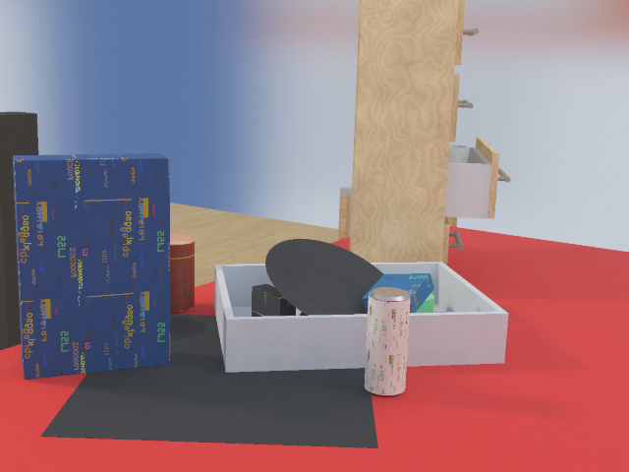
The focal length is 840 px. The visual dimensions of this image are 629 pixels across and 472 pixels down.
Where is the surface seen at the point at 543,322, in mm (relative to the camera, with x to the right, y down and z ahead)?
(385, 144, 1405)

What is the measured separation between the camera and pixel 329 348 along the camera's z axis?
115.6 centimetres

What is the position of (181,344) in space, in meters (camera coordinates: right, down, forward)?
(-0.197, 0.161, 1.240)

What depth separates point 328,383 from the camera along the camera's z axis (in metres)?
1.113

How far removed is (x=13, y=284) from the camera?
10.688ft

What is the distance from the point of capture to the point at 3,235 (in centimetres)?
318.7

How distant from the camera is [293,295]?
4.017 feet

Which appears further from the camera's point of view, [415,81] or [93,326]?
[415,81]

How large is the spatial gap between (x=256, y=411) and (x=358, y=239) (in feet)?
1.845

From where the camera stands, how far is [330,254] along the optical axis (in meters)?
1.362

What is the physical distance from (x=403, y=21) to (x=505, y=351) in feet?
1.916

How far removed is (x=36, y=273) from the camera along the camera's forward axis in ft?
3.502

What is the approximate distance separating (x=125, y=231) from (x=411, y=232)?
1.927 feet

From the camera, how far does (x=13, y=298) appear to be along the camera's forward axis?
3.267 meters

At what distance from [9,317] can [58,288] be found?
235.8cm

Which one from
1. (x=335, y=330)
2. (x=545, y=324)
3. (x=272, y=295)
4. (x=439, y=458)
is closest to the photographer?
(x=439, y=458)

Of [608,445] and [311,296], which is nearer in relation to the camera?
[608,445]
